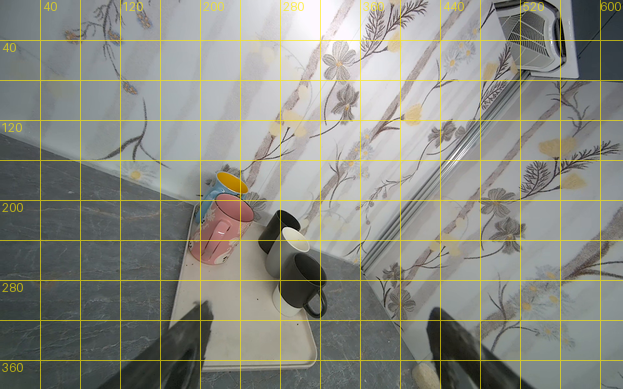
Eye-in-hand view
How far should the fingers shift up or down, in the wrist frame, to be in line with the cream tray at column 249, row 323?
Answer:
down by 29.1 cm
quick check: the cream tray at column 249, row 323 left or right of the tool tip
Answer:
left
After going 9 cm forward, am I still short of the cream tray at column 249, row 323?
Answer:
yes
